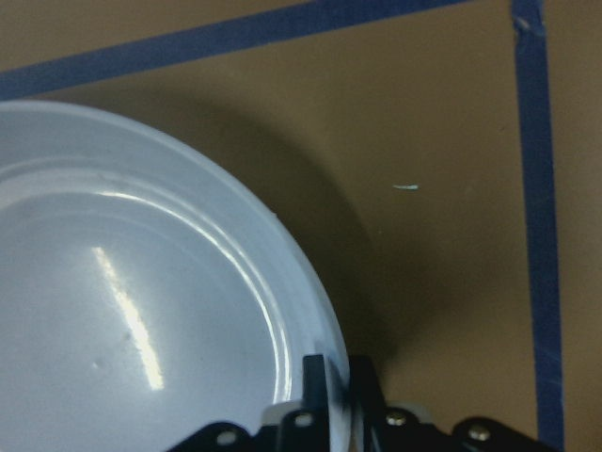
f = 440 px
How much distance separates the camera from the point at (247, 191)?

around 15.1 centimetres

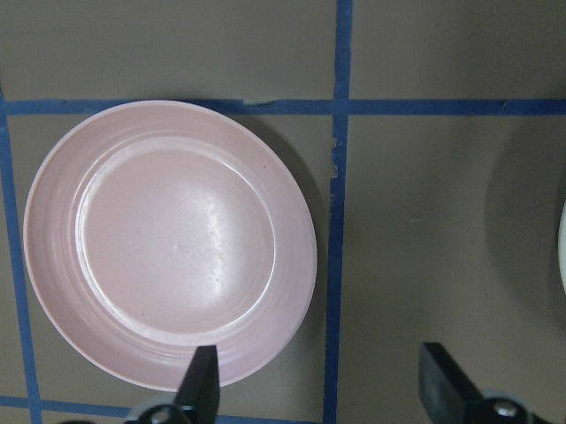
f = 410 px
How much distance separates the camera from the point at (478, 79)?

around 25.5 centimetres

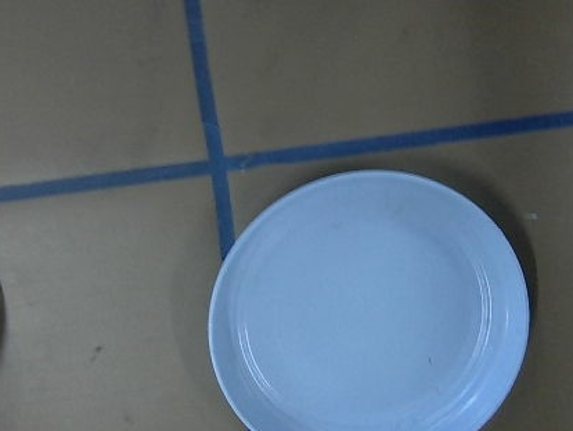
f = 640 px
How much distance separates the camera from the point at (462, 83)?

around 39.8 centimetres

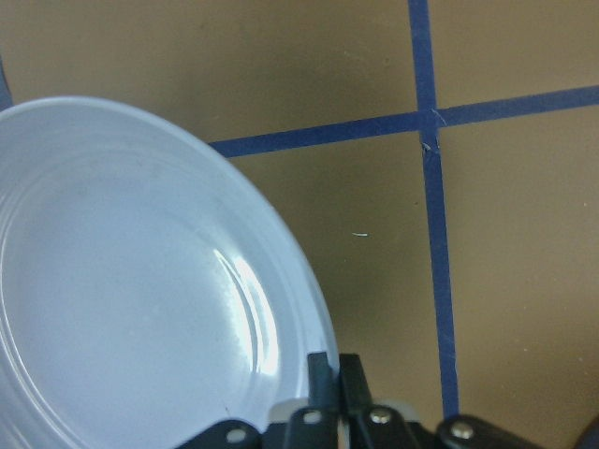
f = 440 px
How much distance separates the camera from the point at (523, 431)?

around 26.6 centimetres

